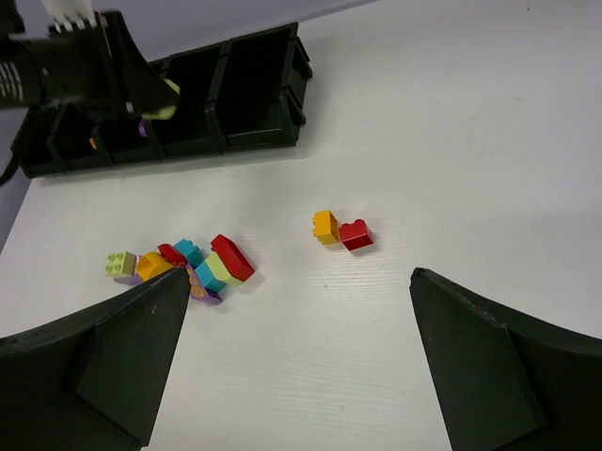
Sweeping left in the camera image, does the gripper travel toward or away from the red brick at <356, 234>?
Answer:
Away from.
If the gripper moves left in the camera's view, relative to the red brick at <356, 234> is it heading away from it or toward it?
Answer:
Away from it.
